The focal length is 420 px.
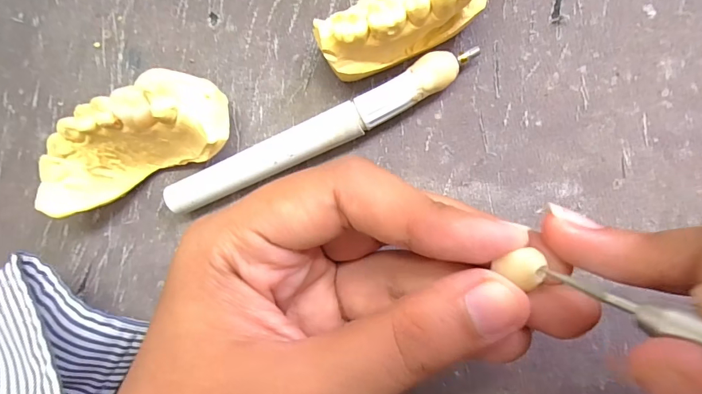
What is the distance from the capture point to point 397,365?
0.08m

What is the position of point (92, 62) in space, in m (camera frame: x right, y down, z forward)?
(-0.098, -0.051, 0.158)

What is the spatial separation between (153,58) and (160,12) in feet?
0.06

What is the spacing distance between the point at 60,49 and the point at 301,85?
98 mm

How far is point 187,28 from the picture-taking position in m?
0.15

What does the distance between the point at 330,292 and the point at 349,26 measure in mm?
77

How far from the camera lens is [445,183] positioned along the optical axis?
14.1 cm

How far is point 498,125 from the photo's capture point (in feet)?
0.45

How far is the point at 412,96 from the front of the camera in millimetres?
131

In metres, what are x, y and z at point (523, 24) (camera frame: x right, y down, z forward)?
(0.056, -0.056, 0.136)

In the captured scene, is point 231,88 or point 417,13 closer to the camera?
point 417,13

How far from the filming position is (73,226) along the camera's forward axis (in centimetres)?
16.2

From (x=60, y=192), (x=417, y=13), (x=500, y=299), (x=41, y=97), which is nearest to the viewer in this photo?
(x=500, y=299)

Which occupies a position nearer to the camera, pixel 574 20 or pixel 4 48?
pixel 574 20

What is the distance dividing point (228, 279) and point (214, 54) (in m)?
0.09

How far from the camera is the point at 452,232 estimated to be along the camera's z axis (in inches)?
3.45

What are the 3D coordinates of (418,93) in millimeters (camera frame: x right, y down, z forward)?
(21, -33, 131)

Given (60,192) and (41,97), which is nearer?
(60,192)

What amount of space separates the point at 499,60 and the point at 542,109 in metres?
0.02

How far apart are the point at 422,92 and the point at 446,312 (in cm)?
7.2

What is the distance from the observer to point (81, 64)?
15.9 cm

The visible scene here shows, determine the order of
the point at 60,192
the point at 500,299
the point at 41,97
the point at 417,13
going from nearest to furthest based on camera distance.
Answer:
1. the point at 500,299
2. the point at 417,13
3. the point at 60,192
4. the point at 41,97

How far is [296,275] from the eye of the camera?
0.11 m
